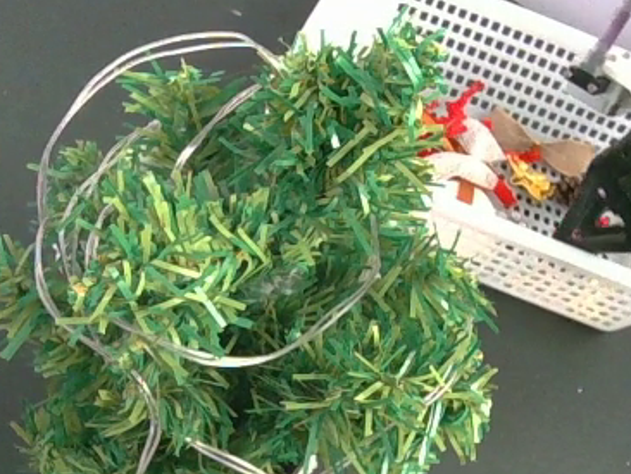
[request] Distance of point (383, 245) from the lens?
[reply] 248 mm
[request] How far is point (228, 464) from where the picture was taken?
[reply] 218 mm
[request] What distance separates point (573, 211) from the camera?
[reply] 431 mm
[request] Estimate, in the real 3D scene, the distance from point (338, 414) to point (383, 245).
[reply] 71 mm
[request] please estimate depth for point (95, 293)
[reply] 175 mm
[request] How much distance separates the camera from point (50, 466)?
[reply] 221 mm
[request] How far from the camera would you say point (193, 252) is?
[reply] 188 mm
